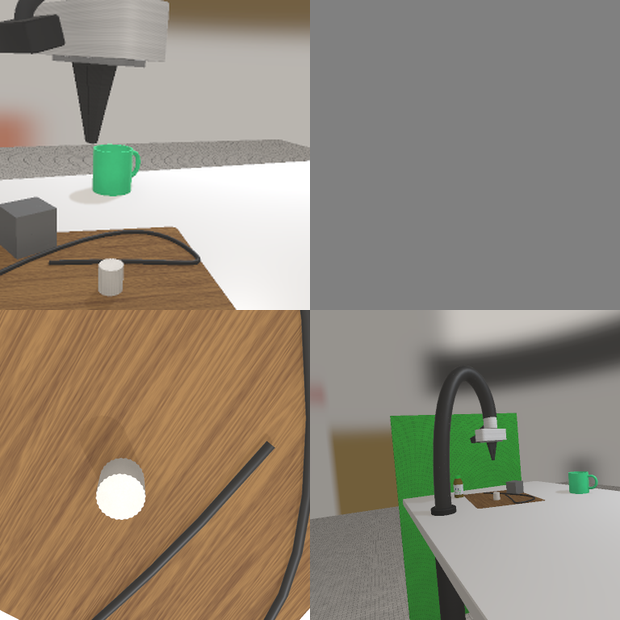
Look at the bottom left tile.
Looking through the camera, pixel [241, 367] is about 24.5 centimeters away.
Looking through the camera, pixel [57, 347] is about 23.6 centimeters away.
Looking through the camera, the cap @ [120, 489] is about 23.1 centimeters away.
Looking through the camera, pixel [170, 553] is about 27.1 centimeters away.
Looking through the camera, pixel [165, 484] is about 26.4 centimeters away.
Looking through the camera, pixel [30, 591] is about 28.2 centimeters away.
